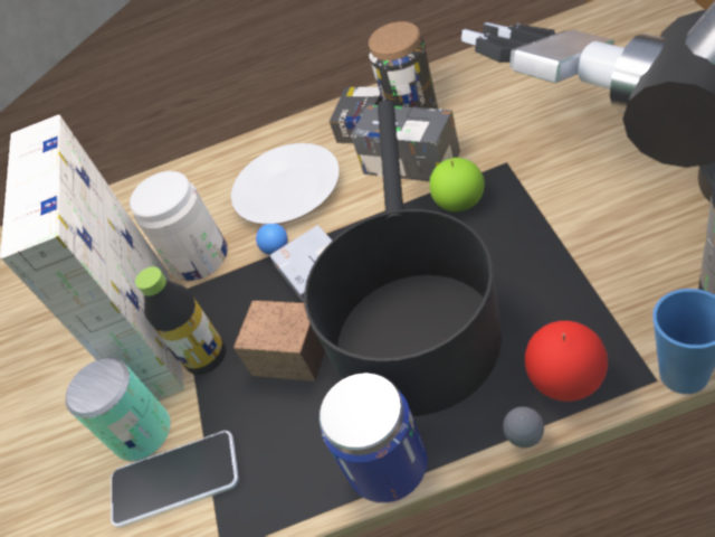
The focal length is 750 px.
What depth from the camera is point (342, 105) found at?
1111 millimetres

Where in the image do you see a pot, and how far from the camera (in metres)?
[407, 297], 0.900 metres

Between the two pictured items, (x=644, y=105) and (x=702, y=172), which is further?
(x=702, y=172)

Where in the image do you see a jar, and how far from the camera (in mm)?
[179,225], 936 mm

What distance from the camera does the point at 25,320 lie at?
3.450 ft

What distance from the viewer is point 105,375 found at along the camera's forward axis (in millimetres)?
799

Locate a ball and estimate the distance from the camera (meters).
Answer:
(270,238), 0.977 meters

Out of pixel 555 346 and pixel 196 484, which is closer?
pixel 555 346

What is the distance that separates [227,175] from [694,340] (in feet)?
2.312

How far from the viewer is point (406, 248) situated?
2.895 feet

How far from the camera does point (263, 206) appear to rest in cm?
107.3

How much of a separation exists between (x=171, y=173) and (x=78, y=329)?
262 millimetres

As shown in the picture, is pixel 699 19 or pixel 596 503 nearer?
pixel 699 19

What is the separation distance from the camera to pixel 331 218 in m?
1.027

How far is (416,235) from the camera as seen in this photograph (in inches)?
33.98

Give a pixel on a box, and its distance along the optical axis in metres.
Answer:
(83, 253), 0.739 metres

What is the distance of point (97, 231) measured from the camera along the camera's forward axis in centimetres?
80.9

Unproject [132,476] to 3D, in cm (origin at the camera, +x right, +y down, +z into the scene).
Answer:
(-25.1, 23.1, 83.1)

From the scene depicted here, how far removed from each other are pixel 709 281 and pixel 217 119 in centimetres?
226.2

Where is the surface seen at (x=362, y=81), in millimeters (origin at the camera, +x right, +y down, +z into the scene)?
(18, -671, 2677)

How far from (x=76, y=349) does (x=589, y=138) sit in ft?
2.427
